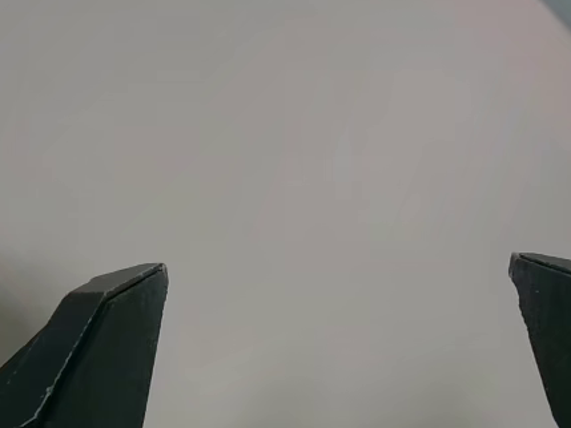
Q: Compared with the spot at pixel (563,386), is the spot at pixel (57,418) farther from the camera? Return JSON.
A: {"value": false}
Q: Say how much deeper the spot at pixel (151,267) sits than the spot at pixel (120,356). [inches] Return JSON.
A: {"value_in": 0.9}
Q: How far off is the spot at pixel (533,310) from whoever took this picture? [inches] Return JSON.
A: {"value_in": 3.8}
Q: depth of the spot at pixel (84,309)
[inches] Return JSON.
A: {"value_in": 2.9}
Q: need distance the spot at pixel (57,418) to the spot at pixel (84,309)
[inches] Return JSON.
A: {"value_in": 0.7}
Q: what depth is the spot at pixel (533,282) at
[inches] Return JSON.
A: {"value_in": 3.8}
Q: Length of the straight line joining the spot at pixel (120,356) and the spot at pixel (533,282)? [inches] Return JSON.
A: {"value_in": 2.9}
